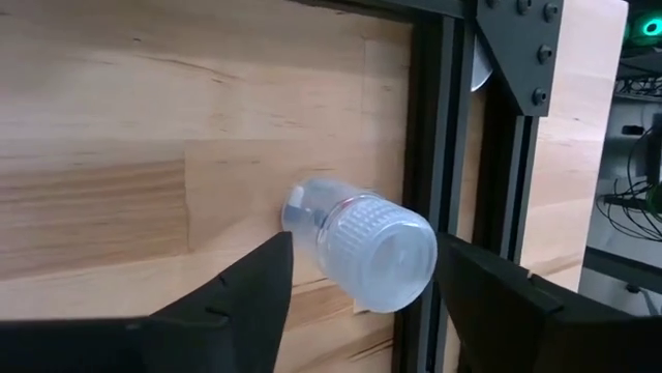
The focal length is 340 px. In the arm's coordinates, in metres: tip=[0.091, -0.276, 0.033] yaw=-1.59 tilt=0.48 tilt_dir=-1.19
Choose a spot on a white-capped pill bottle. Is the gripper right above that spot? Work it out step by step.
White-capped pill bottle: pixel (364, 246)
Spot straight below the gripper: (369, 244)
Offset right in the picture ≈ -0.009 m
Offset up in the picture ≈ 0.005 m
Picture right, in the arm's axes = (cos(yaw), sin(yaw)) = (cos(-1.59), sin(-1.59)) = (-0.019, -1.000)
Picture up, in the arm's axes = (-sin(yaw), cos(yaw)) = (1.000, -0.019)
Move = offset right * picture right + offset up * picture up = -0.009 * (-0.019, -1.000) + 0.005 * (1.000, -0.019) = (0.005, 0.009) m
New position = tip + move = (0.091, -0.276) + (0.005, 0.009) = (0.096, -0.267) m
Length of the move = sqrt(0.005^2 + 0.009^2) = 0.010 m
Lined up (within 0.02 m)? 0.010 < 0.02, so yes
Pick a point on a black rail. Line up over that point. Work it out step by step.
Black rail: pixel (447, 155)
Spot straight below the gripper: (369, 244)
Offset right in the picture ≈ 0.061 m
Offset up in the picture ≈ 0.024 m
Picture right, in the arm's axes = (cos(yaw), sin(yaw)) = (cos(-1.59), sin(-1.59)) = (-0.019, -1.000)
Picture up, in the arm's axes = (-sin(yaw), cos(yaw)) = (1.000, -0.019)
Move = offset right * picture right + offset up * picture up = 0.061 * (-0.019, -1.000) + 0.024 * (1.000, -0.019) = (0.023, -0.061) m
New position = tip + move = (0.091, -0.276) + (0.023, -0.061) = (0.114, -0.337) m
Length of the move = sqrt(0.023^2 + (-0.061)^2) = 0.065 m
Lined up to begin with (within 0.02 m)? 0.065 >= 0.02, so no
